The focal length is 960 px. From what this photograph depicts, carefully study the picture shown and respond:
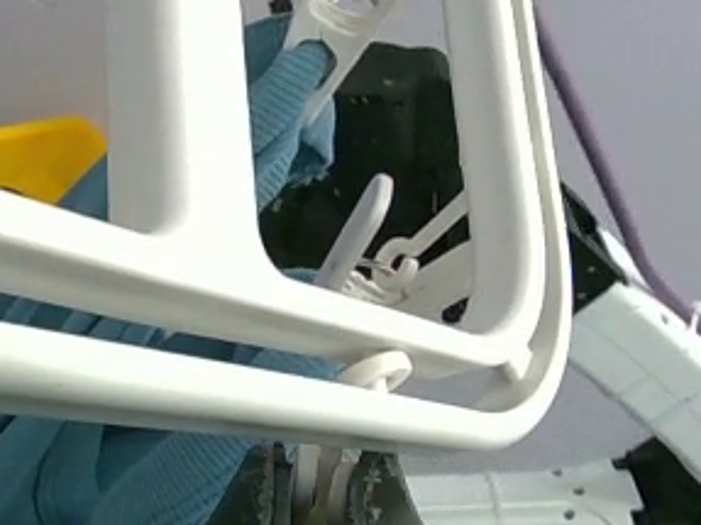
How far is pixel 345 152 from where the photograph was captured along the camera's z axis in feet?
1.382

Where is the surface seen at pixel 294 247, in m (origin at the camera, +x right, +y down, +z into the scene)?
(-0.027, -0.006, 0.461)

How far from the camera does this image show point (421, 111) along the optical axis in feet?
1.372

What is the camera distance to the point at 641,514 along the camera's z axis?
0.568 m

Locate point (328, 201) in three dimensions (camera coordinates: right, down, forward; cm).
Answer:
(-1.0, -2.7, 44.0)

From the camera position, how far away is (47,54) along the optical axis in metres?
0.850

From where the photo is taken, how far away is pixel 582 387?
84.1cm

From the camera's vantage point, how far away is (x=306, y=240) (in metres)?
0.455

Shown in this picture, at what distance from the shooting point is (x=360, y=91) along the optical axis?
0.403 metres

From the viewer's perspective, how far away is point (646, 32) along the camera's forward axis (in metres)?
0.743

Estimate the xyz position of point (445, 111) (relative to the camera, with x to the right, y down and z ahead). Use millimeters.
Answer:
(41, -65, 423)

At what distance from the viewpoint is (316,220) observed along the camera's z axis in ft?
1.466
